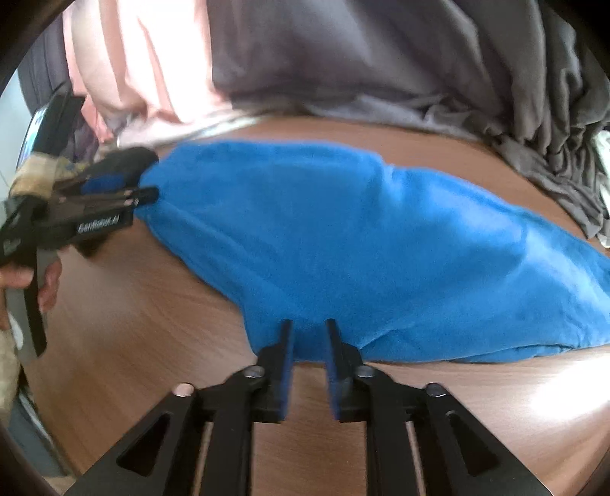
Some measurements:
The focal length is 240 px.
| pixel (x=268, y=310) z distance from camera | 144 mm |
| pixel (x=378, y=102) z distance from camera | 303 mm |
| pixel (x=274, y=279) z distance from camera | 157 mm |
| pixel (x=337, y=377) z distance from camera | 79 mm |
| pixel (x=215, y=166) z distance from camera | 223 mm |
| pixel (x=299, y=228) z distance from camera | 175 mm |
